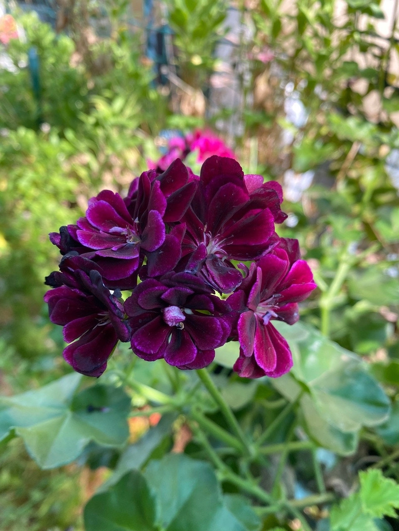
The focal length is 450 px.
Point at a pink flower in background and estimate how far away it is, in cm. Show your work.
Pixel: (193, 145)
Endpoints: (149, 161), (222, 142)
Apparent size = √((222 - 149)² + (161 - 142)²) = 75 px
True size ≈ 5.0 cm
Depth = focal length · true size / apparent size = 450 · 5.0 / 75 = 30.0 cm
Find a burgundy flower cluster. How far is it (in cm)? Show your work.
Pixel: (180, 272)
Endpoints: (46, 293), (299, 257)
Apparent size = √((299 - 46)² + (293 - 257)²) = 256 px
True size ≈ 8.2 cm
Depth = focal length · true size / apparent size = 450 · 8.2 / 256 = 14.4 cm
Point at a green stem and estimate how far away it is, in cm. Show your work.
Pixel: (222, 407)
Endpoints: (199, 368), (250, 453)
Apparent size = √((250 - 199)² + (453 - 368)²) = 99 px
True size ≈ 4.1 cm
Depth = focal length · true size / apparent size = 450 · 4.1 / 99 = 18.6 cm
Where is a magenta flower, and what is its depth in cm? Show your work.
Pixel: (269, 305)
Endpoints: (252, 377), (288, 239)
Apparent size = √((288 - 252)² + (377 - 239)²) = 143 px
True size ≈ 4.8 cm
Depth = focal length · true size / apparent size = 450 · 4.8 / 143 = 15.1 cm
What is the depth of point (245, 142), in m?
0.415
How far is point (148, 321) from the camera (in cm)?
14.4
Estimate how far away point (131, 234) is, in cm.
15.5
